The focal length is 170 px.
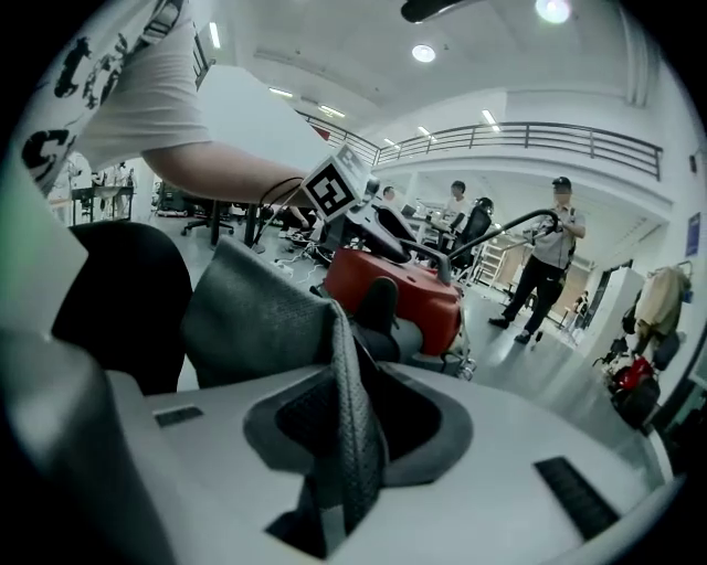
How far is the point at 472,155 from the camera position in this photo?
261.0 cm

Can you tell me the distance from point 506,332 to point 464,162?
358.1 cm

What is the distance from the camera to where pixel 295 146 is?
309.0 centimetres

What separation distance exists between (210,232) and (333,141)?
5.557 meters

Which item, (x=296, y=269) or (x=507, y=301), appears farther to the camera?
(x=507, y=301)

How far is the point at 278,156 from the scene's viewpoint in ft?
9.765

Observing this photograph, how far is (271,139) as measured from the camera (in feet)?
8.884

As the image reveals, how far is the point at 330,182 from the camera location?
195 millimetres

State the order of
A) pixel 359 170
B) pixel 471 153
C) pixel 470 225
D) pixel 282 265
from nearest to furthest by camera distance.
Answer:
pixel 359 170
pixel 282 265
pixel 470 225
pixel 471 153

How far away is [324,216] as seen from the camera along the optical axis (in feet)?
0.757

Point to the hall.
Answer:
(547, 265)

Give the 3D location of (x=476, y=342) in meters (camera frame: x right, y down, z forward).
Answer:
(0.811, 0.433, 0.977)

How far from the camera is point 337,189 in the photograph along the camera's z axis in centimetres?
19.9

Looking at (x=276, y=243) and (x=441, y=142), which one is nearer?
(x=276, y=243)

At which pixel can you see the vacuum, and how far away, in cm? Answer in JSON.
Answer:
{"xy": [403, 292], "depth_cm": 16.6}

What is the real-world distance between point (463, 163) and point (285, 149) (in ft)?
13.041

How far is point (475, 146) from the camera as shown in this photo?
274.1 centimetres

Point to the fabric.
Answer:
(260, 313)

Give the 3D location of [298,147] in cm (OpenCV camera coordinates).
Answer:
(-141.9, -311.4, 315.1)

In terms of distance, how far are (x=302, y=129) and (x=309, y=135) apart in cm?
23.3
